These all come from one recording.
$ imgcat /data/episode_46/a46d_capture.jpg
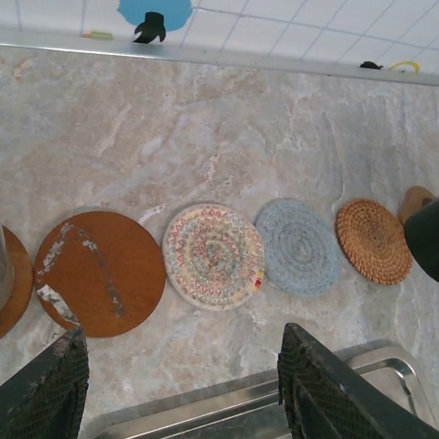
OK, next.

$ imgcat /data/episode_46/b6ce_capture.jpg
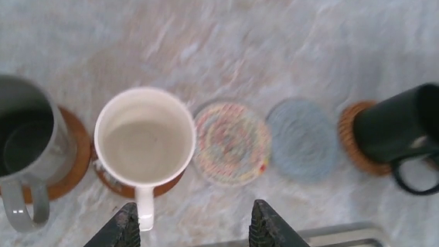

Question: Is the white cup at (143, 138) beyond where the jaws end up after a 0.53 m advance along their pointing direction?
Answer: No.

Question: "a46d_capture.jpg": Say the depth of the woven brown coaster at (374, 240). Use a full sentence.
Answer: Along the camera's viewing axis, the woven brown coaster at (374, 240) is 0.420 m out.

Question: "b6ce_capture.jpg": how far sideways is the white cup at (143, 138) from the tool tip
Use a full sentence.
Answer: The sideways correction needed to align the end effector with the white cup at (143, 138) is 0.056 m to the left.

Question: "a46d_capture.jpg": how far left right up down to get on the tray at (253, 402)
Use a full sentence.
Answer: Aiming the tool tip at the tray at (253, 402) without moving forward requires 0.062 m to the right and 0.203 m down.

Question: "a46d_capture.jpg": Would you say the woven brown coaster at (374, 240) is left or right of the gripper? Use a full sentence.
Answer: Relative to the end effector, the woven brown coaster at (374, 240) falls on the right.

